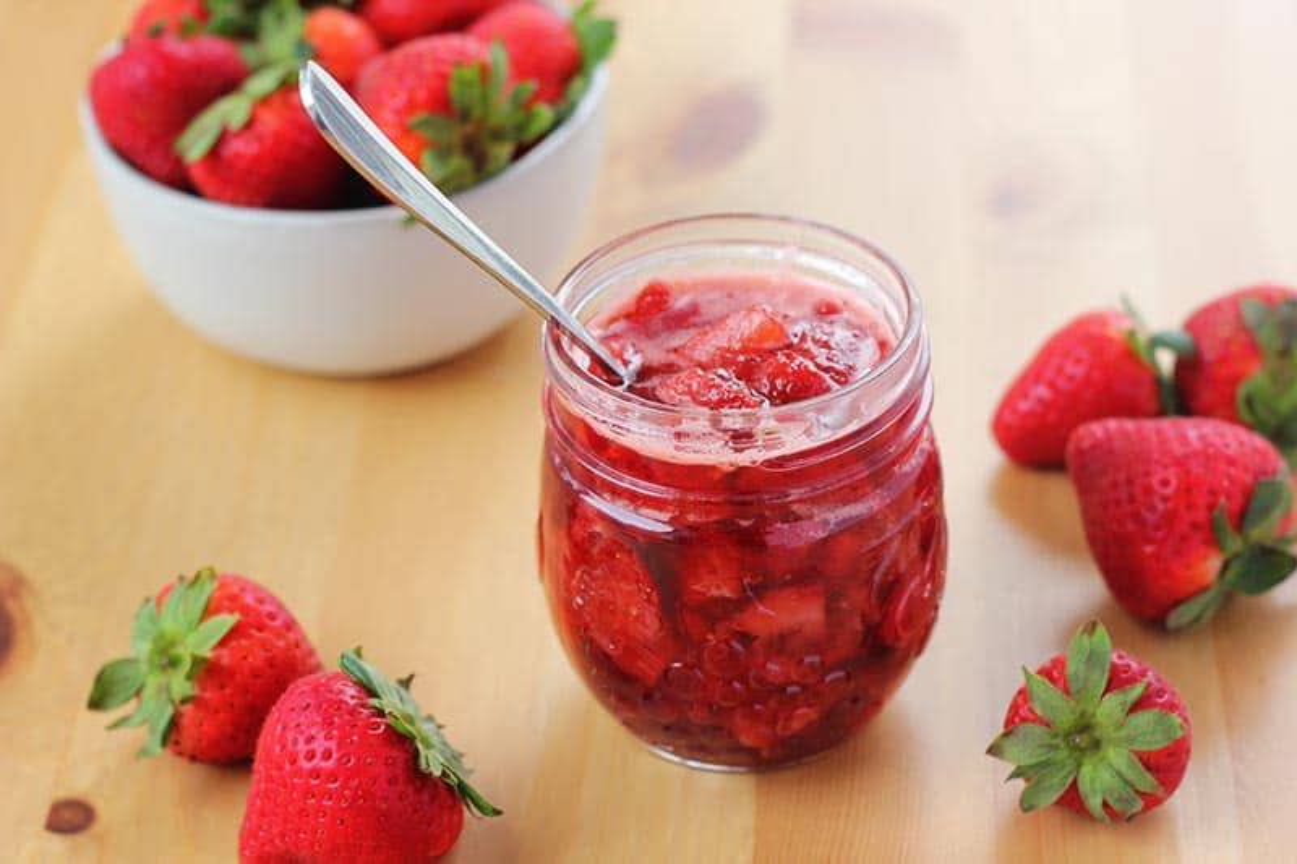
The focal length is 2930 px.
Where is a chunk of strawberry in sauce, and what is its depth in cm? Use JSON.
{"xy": [618, 603], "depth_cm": 57.7}
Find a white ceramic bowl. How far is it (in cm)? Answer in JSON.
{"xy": [354, 258], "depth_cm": 68.7}
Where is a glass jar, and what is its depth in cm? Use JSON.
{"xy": [744, 517], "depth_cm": 55.9}
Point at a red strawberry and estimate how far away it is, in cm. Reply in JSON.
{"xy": [355, 775], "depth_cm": 56.4}
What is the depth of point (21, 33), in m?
0.87
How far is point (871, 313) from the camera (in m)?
0.59
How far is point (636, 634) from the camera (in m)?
0.58
